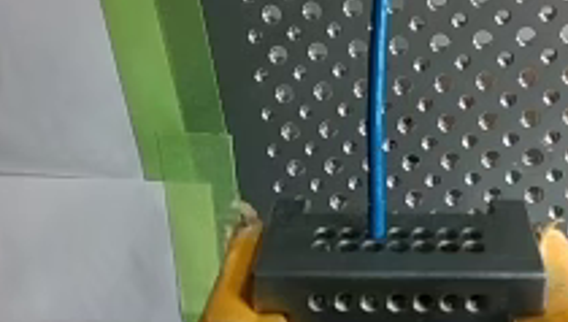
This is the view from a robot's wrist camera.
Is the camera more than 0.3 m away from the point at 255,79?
yes
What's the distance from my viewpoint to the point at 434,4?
0.373 m
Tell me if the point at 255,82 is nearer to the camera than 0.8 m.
yes
